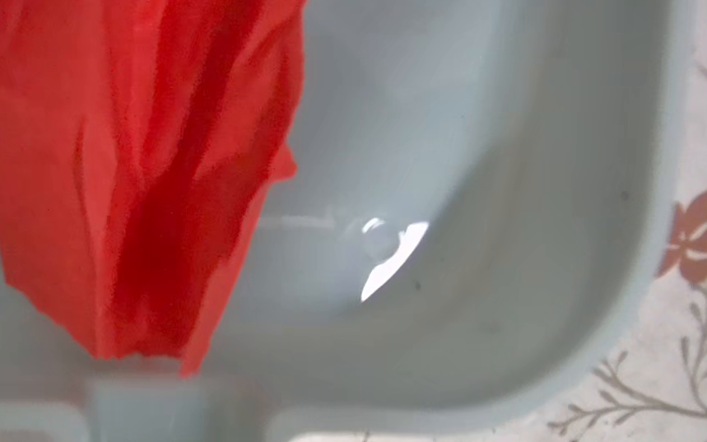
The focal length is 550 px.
<question>Find the depth of the surface at (381, 267).
[A] 7.2 cm [B] 15.0 cm [C] 10.4 cm [D] 21.7 cm</question>
<answer>[C]</answer>
<question>Give me the range from the camera to the surface at (426, 56).
[A] 18.8 cm [B] 10.4 cm</question>
<answer>[B]</answer>
<question>Let me know the depth of the surface at (365, 12).
[A] 2.4 cm [B] 4.9 cm [C] 9.9 cm</question>
<answer>[C]</answer>
